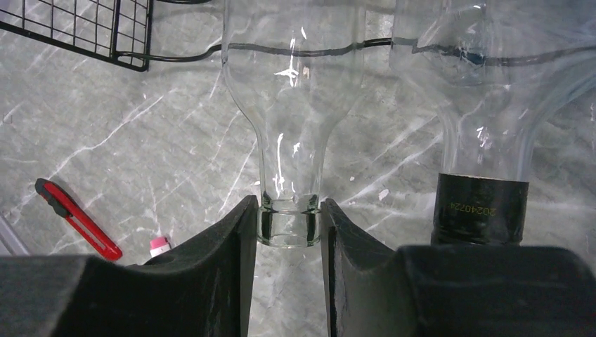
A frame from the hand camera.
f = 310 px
**Question:** quick q: the black wine rack at column 77, row 28 farther from cam than the black cap at column 481, row 210?
**Answer:** Yes.

**Question:** Depth of the spot at pixel column 164, row 270 from the viewer?
**Answer:** 5.7 centimetres.

**Question:** For the spot at pixel column 337, row 196 and the spot at pixel column 118, row 132, whose distance to the camera is larger?
**Answer:** The spot at pixel column 118, row 132.

**Question:** Please estimate how far the spot at pixel column 118, row 132 lies from the black wine rack at column 77, row 28.
**Answer:** 9.9 centimetres.

**Question:** What's the camera depth reading for the spot at pixel column 552, row 187?
**Answer:** 14.9 centimetres.

**Question:** Using depth, how far is the black cap at column 481, row 210 from the spot at pixel column 464, row 34?
**Answer:** 8.3 centimetres.

